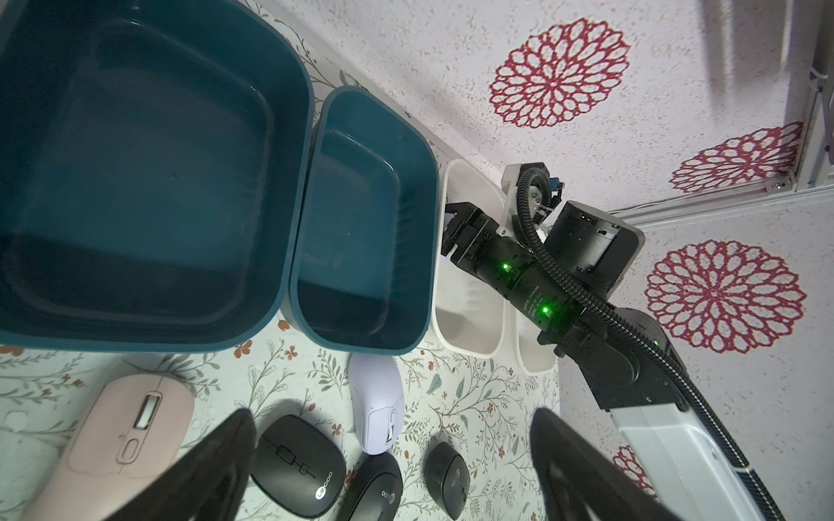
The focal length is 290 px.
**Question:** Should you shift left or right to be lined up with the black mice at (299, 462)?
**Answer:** Left

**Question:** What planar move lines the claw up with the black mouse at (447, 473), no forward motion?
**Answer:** Right by 6.4 cm and down by 30.1 cm

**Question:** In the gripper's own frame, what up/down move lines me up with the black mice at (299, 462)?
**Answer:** Down by 17.1 cm

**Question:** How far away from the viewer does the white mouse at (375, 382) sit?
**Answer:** 30.8 cm

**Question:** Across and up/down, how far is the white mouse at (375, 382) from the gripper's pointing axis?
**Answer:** Left by 2.3 cm and down by 16.1 cm

